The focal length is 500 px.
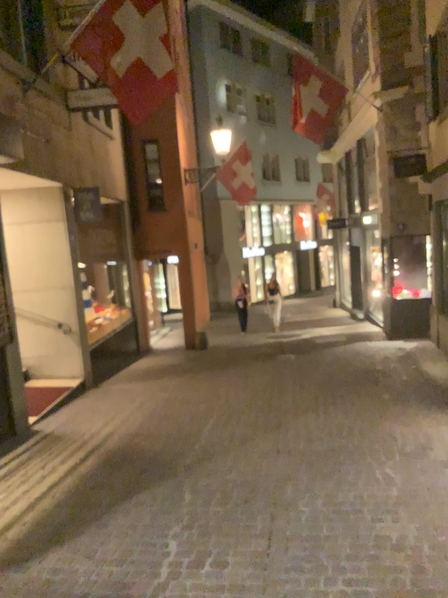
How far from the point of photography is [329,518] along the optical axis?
3.17 metres

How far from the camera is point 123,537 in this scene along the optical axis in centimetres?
311

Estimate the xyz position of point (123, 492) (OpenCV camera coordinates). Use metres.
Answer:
(-0.74, 1.50, 3.77)

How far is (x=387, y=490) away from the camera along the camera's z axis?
352 cm

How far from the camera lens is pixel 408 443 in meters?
4.37

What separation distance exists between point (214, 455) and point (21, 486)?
160 cm

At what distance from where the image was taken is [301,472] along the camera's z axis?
395 cm

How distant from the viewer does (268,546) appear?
2895 millimetres

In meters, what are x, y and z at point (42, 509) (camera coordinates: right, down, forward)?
(-1.28, 1.53, 3.57)

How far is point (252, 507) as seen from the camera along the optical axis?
341cm

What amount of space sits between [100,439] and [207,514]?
1.96 metres

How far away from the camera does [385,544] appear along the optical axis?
9.35ft

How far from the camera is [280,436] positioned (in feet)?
15.9

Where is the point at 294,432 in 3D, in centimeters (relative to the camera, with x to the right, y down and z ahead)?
(70, 137, 495)
